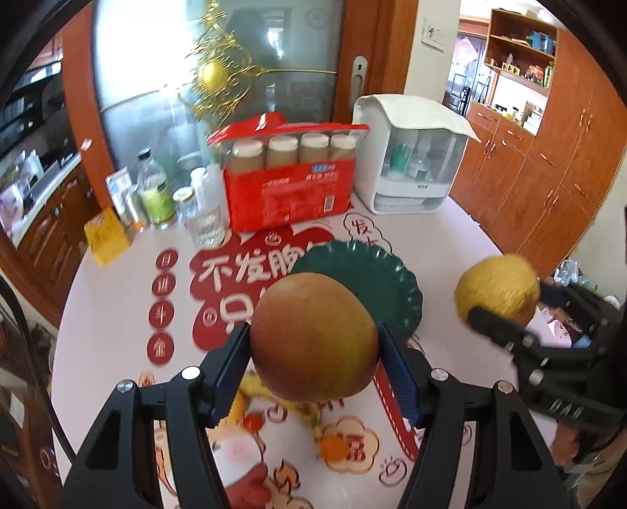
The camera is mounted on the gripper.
Give me the depth of the spot at pixel (155, 235).
A. 2164 mm
B. 806 mm
C. 1321 mm
D. 492 mm
Answer: D
Compute the depth of the spot at pixel (198, 338) in camera coordinates.
A. 347 mm
B. 1420 mm
C. 172 mm
D. 702 mm
Answer: A
I need to know: is the spot at pixel (234, 165) over 200 mm from the camera?
A. Yes
B. No
Answer: A
is the spot at pixel (242, 90) closer than 1000 mm to the camera
A. No
B. Yes
Answer: B
In this picture, how far from the camera is the spot at pixel (518, 279)?
A. 114 mm
B. 205 mm
Answer: A
